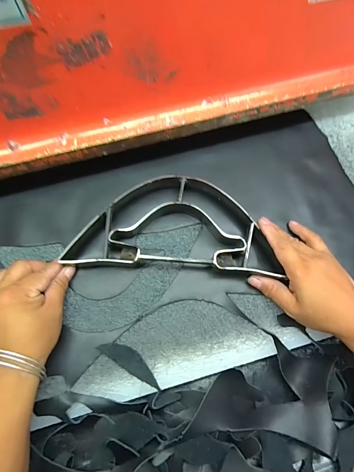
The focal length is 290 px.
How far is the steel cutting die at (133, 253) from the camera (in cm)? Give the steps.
Opposite edges: (57, 259), (287, 276)
Actual size ≈ 28.9 cm
Size in pixels = √((287 - 57)² + (276 - 259)²) = 231 px
Depth = focal length · actual size / size in pixels = 290 · 28.9 / 231 = 36.3 cm
